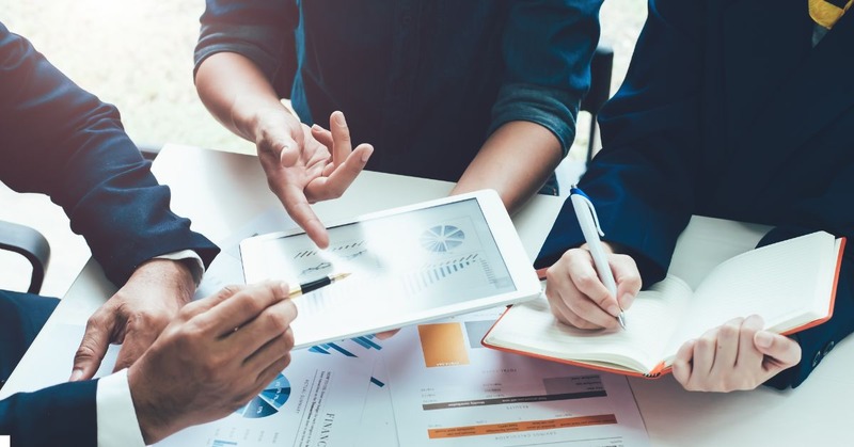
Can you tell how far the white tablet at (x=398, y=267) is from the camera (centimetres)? 90.3
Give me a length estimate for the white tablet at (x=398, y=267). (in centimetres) 22.1
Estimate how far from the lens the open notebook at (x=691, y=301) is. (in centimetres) 92.2
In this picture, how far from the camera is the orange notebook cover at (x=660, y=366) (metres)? 0.831
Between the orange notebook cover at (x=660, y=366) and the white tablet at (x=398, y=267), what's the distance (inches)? 8.5
